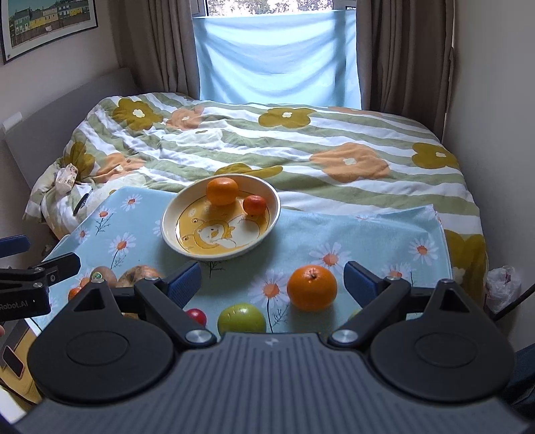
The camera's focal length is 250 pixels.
Which image direction, left or right, takes a centred tool away from the blue daisy cloth at pixel [367, 233]? -> Left
Suppose a radar at the camera lens pinged once. Would the echo off the small mandarin at pixel [254, 204] arrive after the echo off the green apple? -> Yes
If the left arm grips the small mandarin at pixel [254, 204] across its width and the right arm grips the cream bowl at pixel [170, 230] the same way, which arm's gripper is open wider, left arm or right arm? -> Right arm
